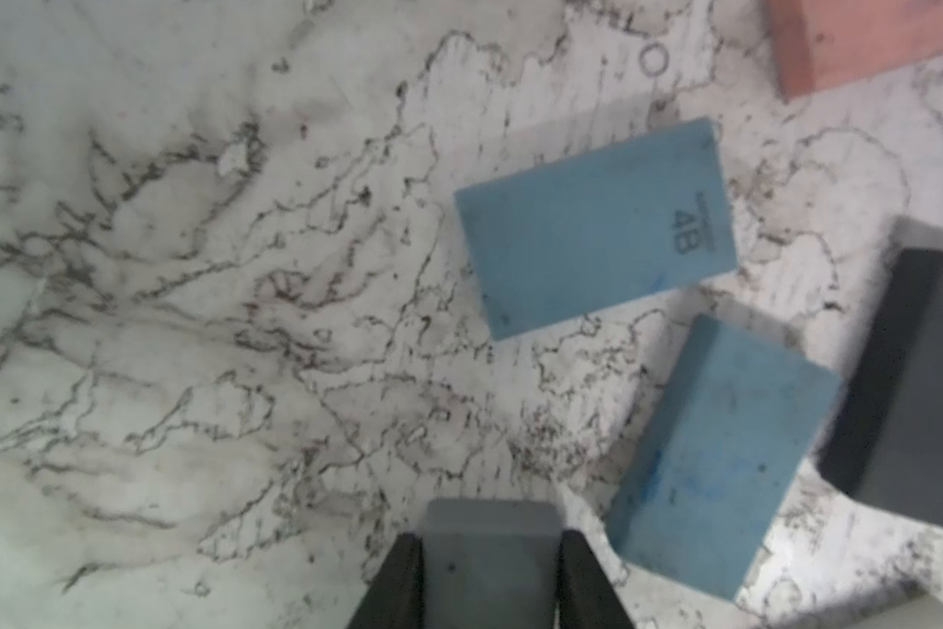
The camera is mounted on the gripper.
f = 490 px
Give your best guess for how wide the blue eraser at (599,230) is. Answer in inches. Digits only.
0.9
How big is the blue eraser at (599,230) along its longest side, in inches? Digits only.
1.6
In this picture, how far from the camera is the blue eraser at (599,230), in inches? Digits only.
3.1
